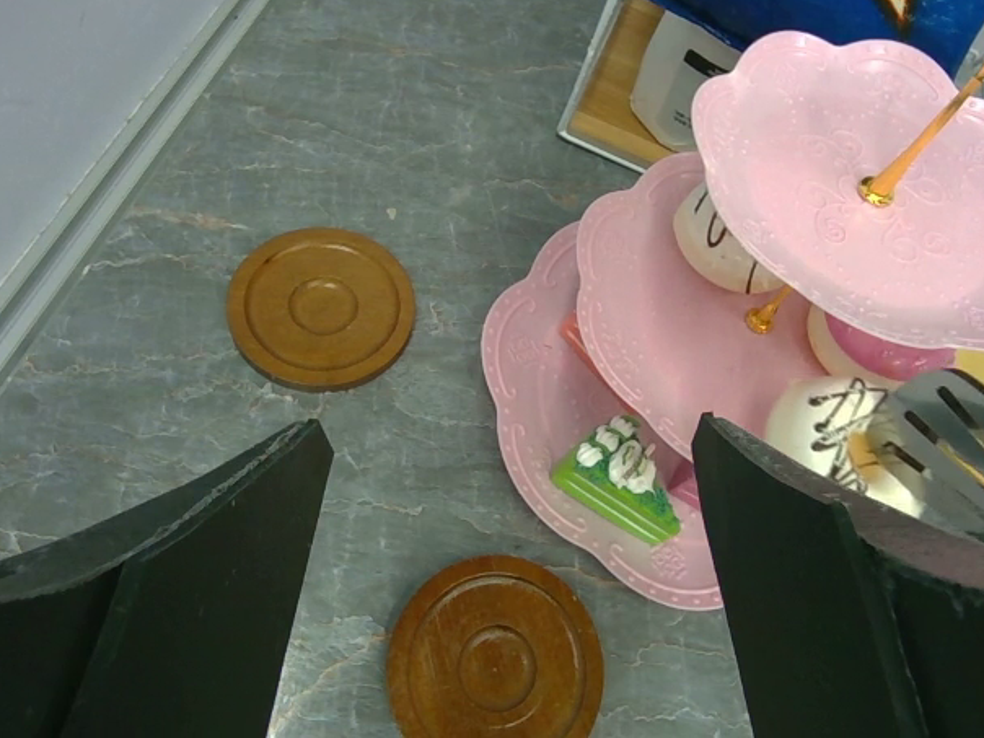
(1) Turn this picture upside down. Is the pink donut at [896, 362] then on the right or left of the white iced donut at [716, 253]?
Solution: left
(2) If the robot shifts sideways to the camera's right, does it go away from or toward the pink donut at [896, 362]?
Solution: toward
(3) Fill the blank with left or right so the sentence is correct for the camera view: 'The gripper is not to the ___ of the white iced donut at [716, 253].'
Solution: right
